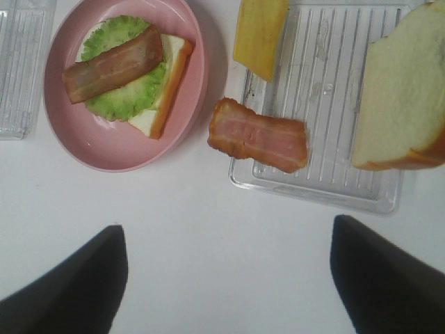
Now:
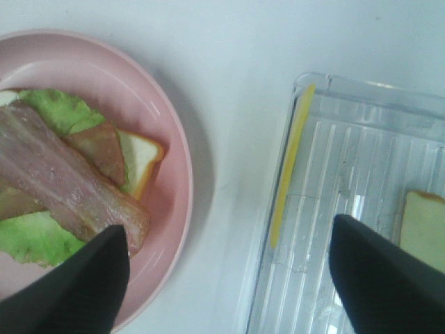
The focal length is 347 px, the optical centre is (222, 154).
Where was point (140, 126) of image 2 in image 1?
[177, 32]
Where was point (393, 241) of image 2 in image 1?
[363, 87]
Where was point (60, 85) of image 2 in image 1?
[130, 17]
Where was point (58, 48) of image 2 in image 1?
out of view
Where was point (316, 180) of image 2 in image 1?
[300, 51]
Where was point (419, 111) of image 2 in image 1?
out of view
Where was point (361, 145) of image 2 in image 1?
[334, 19]
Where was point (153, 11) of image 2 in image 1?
out of view
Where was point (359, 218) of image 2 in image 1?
[334, 74]
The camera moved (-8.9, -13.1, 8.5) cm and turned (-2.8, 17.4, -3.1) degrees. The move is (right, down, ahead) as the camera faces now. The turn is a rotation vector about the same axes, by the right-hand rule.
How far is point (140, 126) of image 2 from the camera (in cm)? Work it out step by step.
Same point in image 1: (177, 32)
Lens distortion: small
Corrected for the turn = (177, 32) rotated by (2.8, -17.4, 3.1) degrees = (68, -5)
Shift in y = -5 - 126 = -131 px
Pixels from centre = -5 - 154 = -159 px
Depth = (focal length · move down - pixels from centre · move ahead) / shift = (347 · (-13.1) - (-159) · 8.5) / (-131) = (-4545.7 - (-1351.5)) / (-131) = -3194.2 / (-131) = 24.4 cm
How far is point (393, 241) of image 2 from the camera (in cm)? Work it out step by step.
Same point in image 1: (363, 87)
Lens distortion: small
Corrected for the turn = (363, 87) rotated by (2.8, -17.4, 3.1) degrees = (255, 79)
Shift in y = 79 - 241 = -162 px
Pixels from centre = 79 - 154 = -75 px
Depth = (focal length · move down - pixels from centre · move ahead) / shift = (347 · (-13.1) - (-75) · 8.5) / (-162) = (-4545.7 - (-637.5)) / (-162) = -3908.2 / (-162) = 24.1 cm
